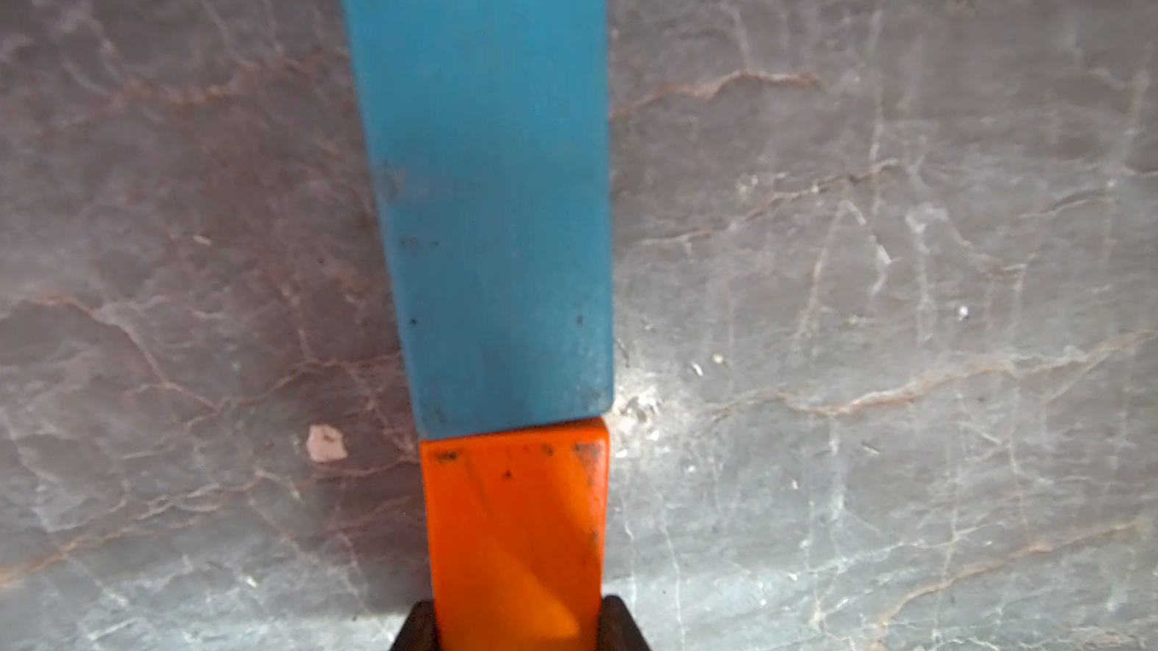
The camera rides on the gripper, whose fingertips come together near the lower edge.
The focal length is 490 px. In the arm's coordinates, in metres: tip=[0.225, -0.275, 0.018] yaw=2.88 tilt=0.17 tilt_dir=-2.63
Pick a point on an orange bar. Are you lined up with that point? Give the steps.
Orange bar: at (515, 488)
Spot straight below the gripper: (519, 622)
Offset right in the picture ~ -0.002 m
Offset up in the picture ~ 0.035 m
Picture right, in the arm's axes = (cos(yaw), sin(yaw)) = (cos(2.88), sin(2.88)) = (-0.966, 0.259)
Picture up, in the arm's axes = (-sin(yaw), cos(yaw)) = (-0.259, -0.966)
Move = offset right * picture right + offset up * picture up = -0.002 * (-0.966, 0.259) + 0.035 * (-0.259, -0.966) = (-0.007, -0.034) m
New position = tip + move = (0.225, -0.275) + (-0.007, -0.034) = (0.218, -0.309) m
Distance to move = sqrt((-0.007)**2 + (-0.034)**2) = 0.035 m
Lined up (within 0.02 m)? 0.035 >= 0.02, so no
